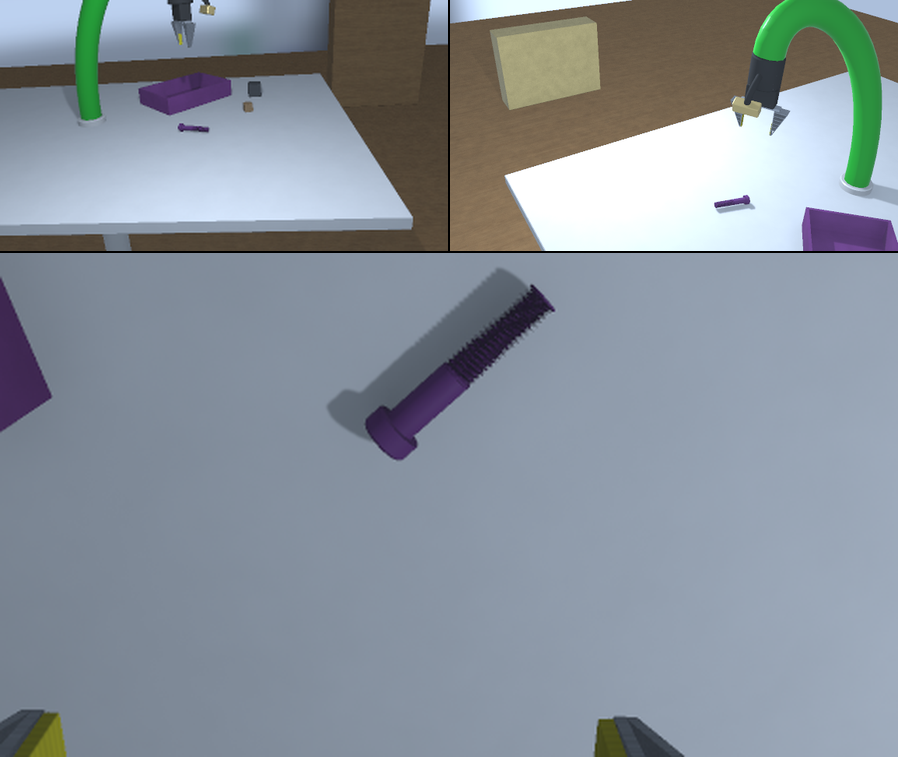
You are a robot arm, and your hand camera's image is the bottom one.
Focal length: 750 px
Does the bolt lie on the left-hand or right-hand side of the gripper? right
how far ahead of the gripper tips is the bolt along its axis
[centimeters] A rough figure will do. 23 cm
